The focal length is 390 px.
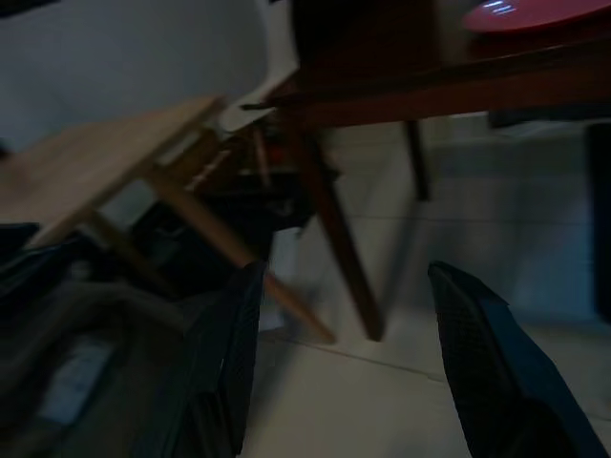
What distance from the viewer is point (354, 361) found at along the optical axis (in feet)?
3.116

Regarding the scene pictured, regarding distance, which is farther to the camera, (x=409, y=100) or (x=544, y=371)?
(x=409, y=100)

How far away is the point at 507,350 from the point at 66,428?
799 millimetres

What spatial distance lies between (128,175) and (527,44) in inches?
20.39

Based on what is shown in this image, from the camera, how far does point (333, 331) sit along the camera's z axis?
105.1 centimetres

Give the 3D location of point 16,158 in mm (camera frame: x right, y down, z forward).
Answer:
(-649, -140, 873)

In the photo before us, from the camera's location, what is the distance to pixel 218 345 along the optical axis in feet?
0.237

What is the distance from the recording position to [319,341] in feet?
3.421

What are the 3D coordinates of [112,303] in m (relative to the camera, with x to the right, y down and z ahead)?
(-0.417, 0.179, 0.838)

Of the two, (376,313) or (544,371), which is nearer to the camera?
(544,371)

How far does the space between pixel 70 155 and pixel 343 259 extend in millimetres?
566

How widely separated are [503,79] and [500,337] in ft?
1.526

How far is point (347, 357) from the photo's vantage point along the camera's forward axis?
968 mm

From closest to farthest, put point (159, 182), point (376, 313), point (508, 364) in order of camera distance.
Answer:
point (508, 364), point (159, 182), point (376, 313)

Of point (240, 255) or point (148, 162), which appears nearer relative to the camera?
point (148, 162)

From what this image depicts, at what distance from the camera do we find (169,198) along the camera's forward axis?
2.317 ft

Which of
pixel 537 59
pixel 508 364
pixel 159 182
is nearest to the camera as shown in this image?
pixel 508 364

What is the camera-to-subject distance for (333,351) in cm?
99.8

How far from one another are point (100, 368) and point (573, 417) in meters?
0.820

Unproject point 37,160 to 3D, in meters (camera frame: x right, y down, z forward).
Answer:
(-0.542, -0.123, 0.786)

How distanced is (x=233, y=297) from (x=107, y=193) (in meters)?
0.488

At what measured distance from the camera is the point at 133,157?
0.558 m

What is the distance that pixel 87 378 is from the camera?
0.694m
